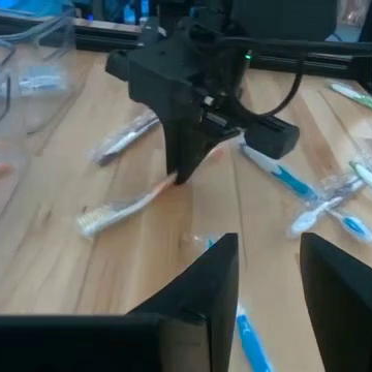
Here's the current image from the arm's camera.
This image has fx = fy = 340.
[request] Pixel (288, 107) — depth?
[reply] 19.6 in, roughly.
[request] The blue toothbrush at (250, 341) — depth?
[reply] 8.4 in, roughly.
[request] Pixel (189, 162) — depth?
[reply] 12.7 in, roughly.
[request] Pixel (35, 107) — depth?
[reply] 17.5 in, roughly.
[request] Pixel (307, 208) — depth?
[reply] 12.7 in, roughly.
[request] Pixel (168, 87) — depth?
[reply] 10.1 in, roughly.
